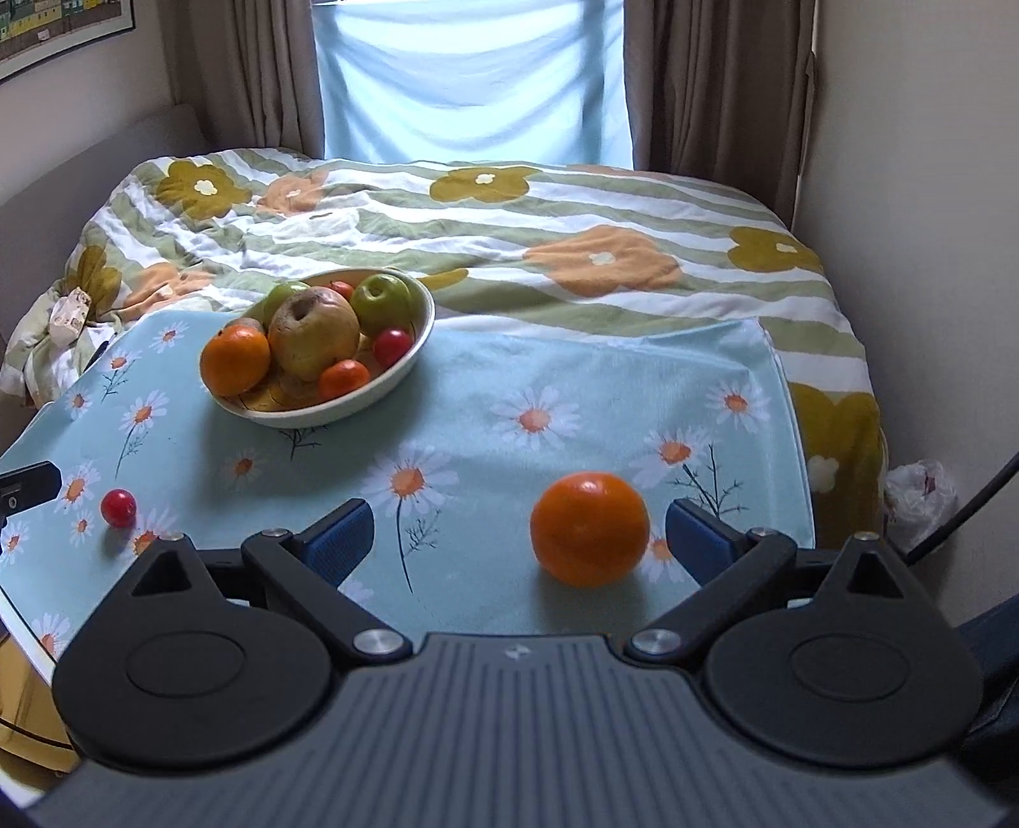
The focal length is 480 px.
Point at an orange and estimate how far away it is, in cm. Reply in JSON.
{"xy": [589, 521], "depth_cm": 21.3}
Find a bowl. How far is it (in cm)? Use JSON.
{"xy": [422, 306], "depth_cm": 37.2}
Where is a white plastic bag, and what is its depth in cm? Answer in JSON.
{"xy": [914, 521], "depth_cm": 49.5}
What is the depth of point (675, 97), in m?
1.14
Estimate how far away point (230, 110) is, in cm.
127.1
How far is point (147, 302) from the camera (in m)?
0.83
